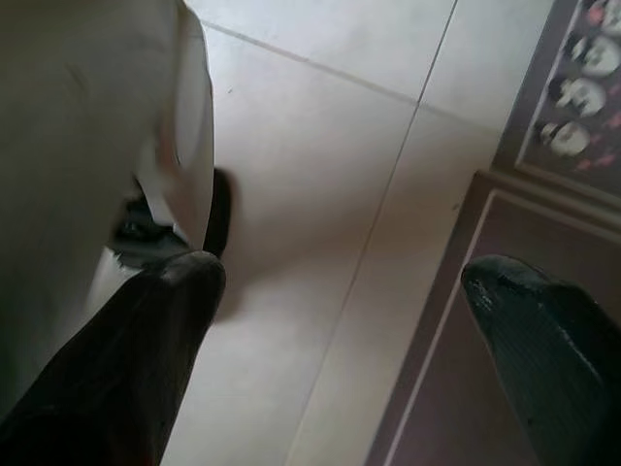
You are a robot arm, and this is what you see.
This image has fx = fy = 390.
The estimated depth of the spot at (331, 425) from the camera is 21.4 in.
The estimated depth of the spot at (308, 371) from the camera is 21.2 in.
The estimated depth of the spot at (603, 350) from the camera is 2.4 in.
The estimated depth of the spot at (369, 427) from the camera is 21.4 in.
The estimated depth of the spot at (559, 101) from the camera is 19.7 in.
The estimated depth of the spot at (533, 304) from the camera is 2.9 in.
